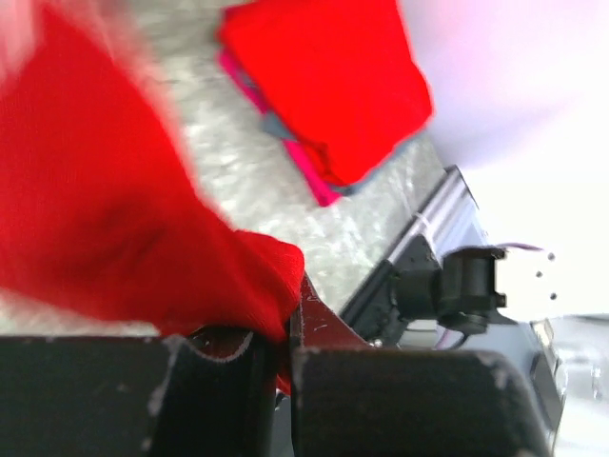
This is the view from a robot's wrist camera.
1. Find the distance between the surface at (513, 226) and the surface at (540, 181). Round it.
approximately 10 cm
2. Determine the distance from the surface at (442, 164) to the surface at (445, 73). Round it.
approximately 16 cm
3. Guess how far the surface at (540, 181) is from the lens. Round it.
approximately 59 cm
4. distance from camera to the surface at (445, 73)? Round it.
approximately 57 cm
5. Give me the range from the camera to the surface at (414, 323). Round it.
approximately 50 cm
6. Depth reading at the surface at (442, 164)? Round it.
approximately 67 cm
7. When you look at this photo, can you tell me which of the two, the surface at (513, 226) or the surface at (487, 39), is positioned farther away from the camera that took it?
the surface at (513, 226)
